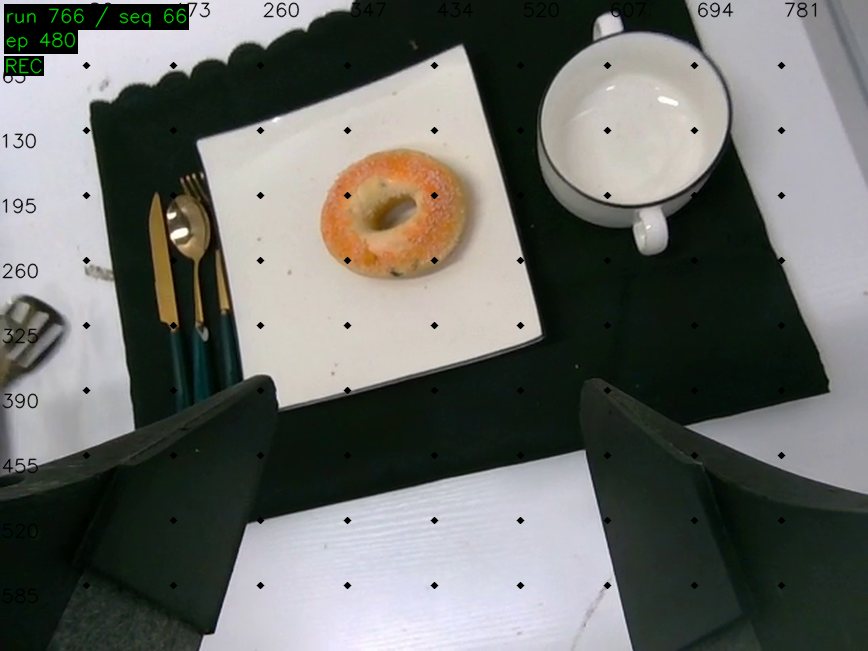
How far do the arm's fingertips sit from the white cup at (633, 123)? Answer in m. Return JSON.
{"estimate_m": 0.267}
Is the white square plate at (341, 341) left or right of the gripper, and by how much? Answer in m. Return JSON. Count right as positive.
{"right_m": -0.068}
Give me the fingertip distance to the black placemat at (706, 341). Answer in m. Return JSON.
{"estimate_m": 0.238}
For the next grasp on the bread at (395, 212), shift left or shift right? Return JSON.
{"estimate": "left"}
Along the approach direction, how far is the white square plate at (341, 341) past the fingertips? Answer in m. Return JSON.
{"estimate_m": 0.145}
